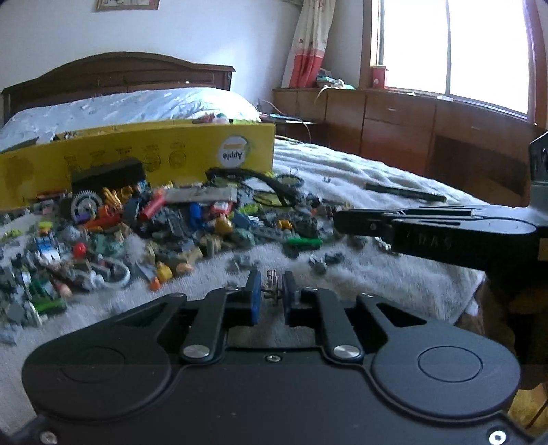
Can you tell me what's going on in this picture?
A black robotic gripper is held over a bed covered with a big pile of small colorful toy pieces, with a yellow box, a wooden headboard and a bright window behind.
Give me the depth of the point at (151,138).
32.2 centimetres
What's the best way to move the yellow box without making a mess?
Lift it slowly and keep it level.
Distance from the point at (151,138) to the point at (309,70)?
221.4 centimetres
